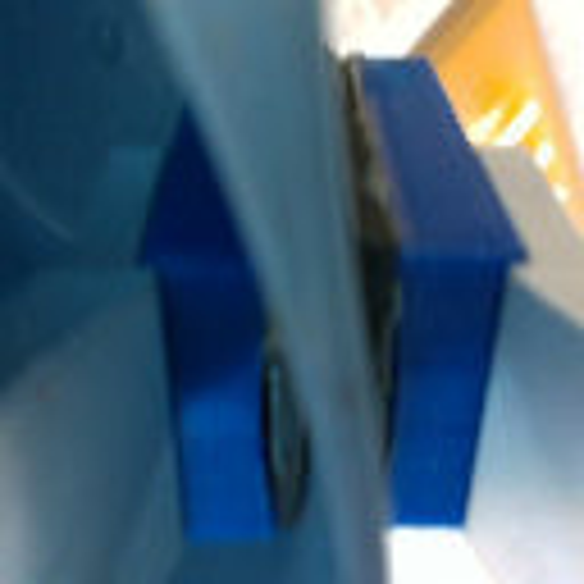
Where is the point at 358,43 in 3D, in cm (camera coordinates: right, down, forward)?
(2.3, -6.5, 19.9)

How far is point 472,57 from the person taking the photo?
203 mm

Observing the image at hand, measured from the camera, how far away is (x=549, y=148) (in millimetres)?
214

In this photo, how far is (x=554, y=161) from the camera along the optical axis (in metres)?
0.216

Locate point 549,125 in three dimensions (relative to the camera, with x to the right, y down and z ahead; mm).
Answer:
(96, -46, 213)

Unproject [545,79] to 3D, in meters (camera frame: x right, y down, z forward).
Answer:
(0.093, -0.058, 0.210)

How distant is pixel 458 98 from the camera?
0.206 meters

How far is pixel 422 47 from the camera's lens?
20.3 cm

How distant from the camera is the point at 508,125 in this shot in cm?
21.1

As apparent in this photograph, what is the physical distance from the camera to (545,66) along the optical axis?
0.685ft

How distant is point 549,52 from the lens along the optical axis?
21.2 cm

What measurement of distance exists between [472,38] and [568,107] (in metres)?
0.049

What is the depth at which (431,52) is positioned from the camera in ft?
0.665
